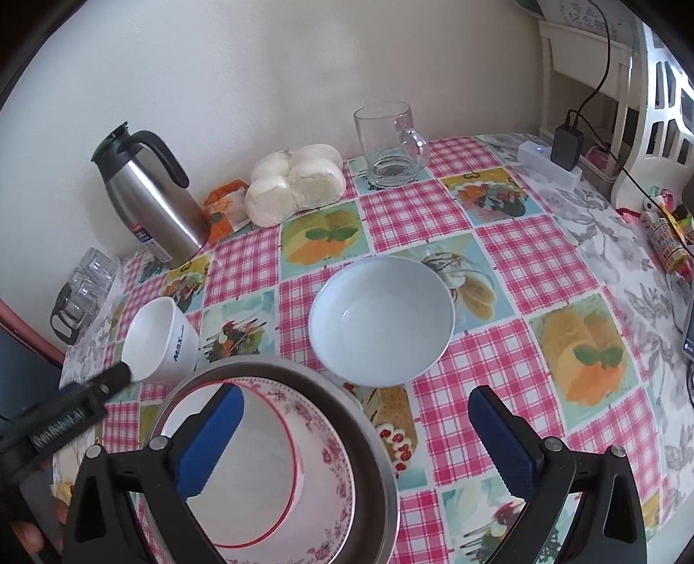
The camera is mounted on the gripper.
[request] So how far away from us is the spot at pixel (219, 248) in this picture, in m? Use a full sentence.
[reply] The spot at pixel (219, 248) lies at roughly 0.410 metres from the camera.
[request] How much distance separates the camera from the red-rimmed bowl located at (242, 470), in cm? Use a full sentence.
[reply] The distance from the camera to the red-rimmed bowl located at (242, 470) is 17.4 centimetres.
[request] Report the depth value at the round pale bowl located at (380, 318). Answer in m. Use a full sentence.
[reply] The z-distance from the camera to the round pale bowl located at (380, 318) is 0.232 metres.
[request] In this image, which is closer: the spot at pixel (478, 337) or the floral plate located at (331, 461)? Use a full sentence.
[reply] Checking the spot at pixel (478, 337) against the floral plate located at (331, 461), the one with less depth is the floral plate located at (331, 461).
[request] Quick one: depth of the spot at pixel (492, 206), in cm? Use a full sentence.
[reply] From the viewpoint of this photo, the spot at pixel (492, 206) is 31.0 centimetres away.
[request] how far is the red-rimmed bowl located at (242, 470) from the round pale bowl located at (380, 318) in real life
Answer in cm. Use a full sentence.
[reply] The distance separating the round pale bowl located at (380, 318) and the red-rimmed bowl located at (242, 470) is roughly 18.2 centimetres.
